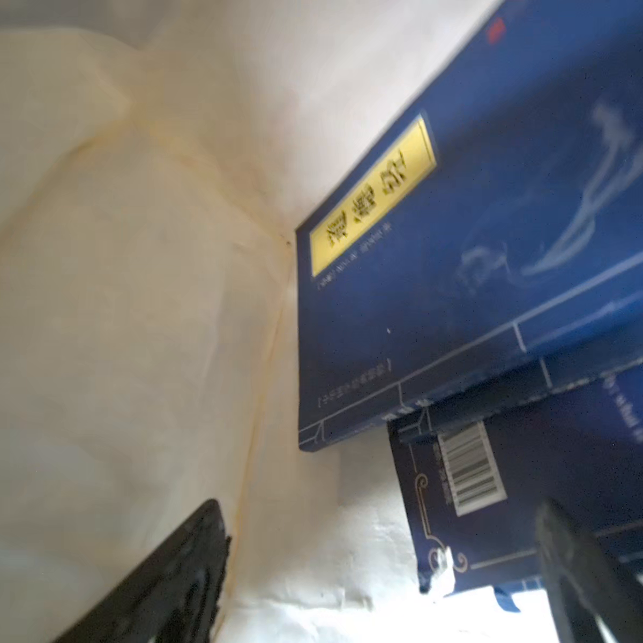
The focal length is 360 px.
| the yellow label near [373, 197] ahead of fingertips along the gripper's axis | 12.3 centimetres |
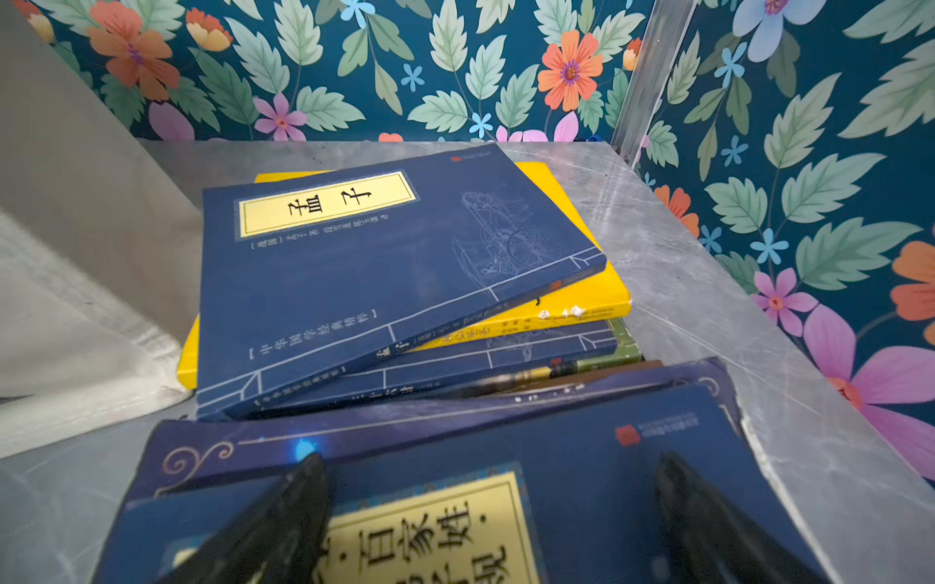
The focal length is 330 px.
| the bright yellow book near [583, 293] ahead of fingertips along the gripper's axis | 9.0 centimetres |
